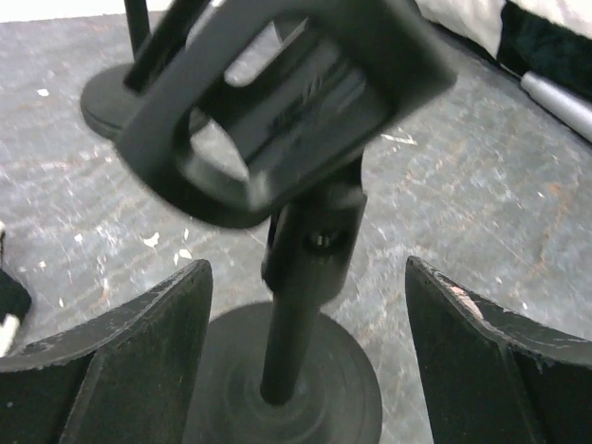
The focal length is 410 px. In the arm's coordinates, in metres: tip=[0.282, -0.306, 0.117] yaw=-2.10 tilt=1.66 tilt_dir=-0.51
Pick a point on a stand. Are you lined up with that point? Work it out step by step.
Stand: pixel (286, 379)
Where the gripper would land if it went straight down: (280, 386)
Error right in the picture: about -0.001 m
Error up in the picture: about -0.019 m
Picture right, in the arm's axes = (cos(yaw), sin(yaw)) = (cos(-2.10), sin(-2.10)) = (-0.505, -0.863)
Picture up, in the arm's axes = (-sin(yaw), cos(yaw)) = (0.863, -0.505)
Move = error right * picture right + error up * picture up = -0.001 * (-0.505, -0.863) + (-0.019) * (0.863, -0.505) = (-0.016, 0.010) m
Goal = tip + move = (0.282, -0.306) + (-0.016, 0.010) = (0.266, -0.296) m
Distance to move = sqrt((-0.016)^2 + 0.010^2) = 0.019 m
Lined up (within 0.02 m)? 0.019 < 0.02, so yes
